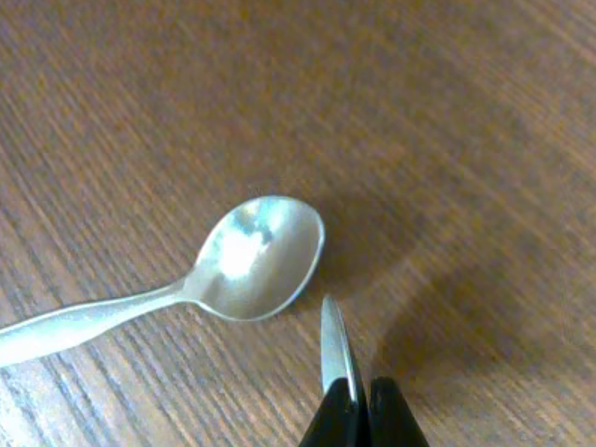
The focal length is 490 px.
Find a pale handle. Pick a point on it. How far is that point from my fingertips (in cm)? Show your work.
Where the fingertips would meet: pixel (364, 404), depth ~ 9.5 cm
Pale handle: pixel (56, 330), depth ~ 12.3 cm
Forward = object depth - fingertip depth = 12.3 - 9.5 = 2.8 cm
Right of the fingertips ~ -7.9 cm
Down from the fingertips ~ -0.9 cm
Straight-line distance = sqrt(forward**2 + right**2 + down**2) = sqrt(2.8**2 + (-7.9)**2 + (-0.9)**2) = 8.4 cm
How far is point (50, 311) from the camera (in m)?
0.124
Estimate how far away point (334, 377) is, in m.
0.115
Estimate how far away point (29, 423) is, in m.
0.119
